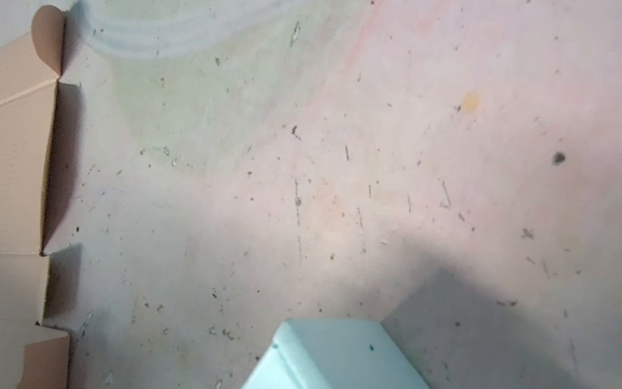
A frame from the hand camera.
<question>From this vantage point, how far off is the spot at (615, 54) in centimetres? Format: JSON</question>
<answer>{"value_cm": 10.2}</answer>
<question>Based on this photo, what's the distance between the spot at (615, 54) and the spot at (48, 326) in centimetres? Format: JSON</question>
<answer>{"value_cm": 32.1}</answer>
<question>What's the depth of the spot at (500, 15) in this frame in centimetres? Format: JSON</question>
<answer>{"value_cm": 12.8}</answer>
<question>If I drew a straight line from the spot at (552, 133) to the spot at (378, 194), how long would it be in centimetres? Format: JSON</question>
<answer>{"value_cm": 5.8}</answer>
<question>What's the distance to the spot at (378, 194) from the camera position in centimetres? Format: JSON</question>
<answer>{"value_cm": 14.6}</answer>
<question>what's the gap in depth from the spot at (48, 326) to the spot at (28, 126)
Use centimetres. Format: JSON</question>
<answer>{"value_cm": 5.4}</answer>
